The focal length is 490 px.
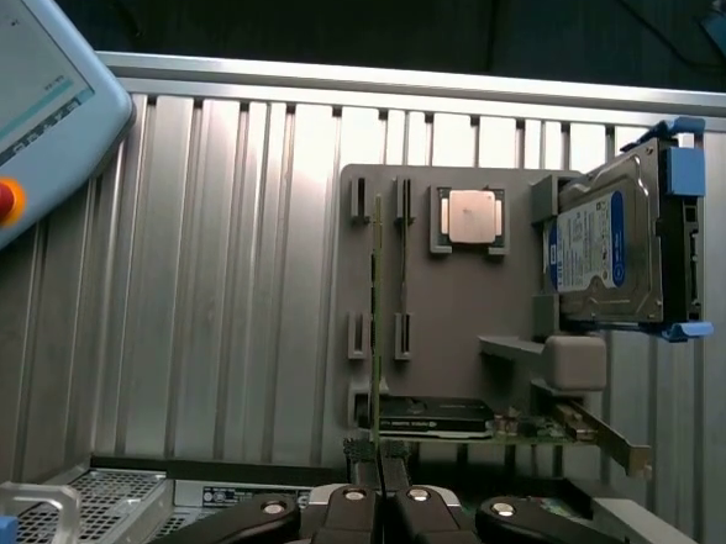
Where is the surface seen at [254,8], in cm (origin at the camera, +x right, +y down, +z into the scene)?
(-29.3, -71.7, 130.4)

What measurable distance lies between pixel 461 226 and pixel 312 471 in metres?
0.226

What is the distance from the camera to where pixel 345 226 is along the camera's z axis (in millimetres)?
404

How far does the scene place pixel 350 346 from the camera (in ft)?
1.231

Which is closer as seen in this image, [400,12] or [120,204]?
[120,204]

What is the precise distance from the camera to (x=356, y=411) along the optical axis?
35.8 centimetres

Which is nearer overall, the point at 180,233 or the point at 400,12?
the point at 180,233

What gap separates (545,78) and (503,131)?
106.8 cm

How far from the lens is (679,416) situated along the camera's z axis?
413 millimetres

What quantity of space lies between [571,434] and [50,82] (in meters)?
0.463

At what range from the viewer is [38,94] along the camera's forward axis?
0.368 m

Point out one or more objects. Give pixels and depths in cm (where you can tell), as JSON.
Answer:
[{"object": "ram", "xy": [375, 331]}, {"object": "grey holder", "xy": [464, 331], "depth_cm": 39.8}]

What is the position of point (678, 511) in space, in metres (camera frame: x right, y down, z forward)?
(0.263, 0.200, 0.406)

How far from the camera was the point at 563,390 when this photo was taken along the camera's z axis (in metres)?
0.263

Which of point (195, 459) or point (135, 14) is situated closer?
point (195, 459)

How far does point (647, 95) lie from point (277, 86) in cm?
32.6

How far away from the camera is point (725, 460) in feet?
1.350

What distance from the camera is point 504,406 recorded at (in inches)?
15.51
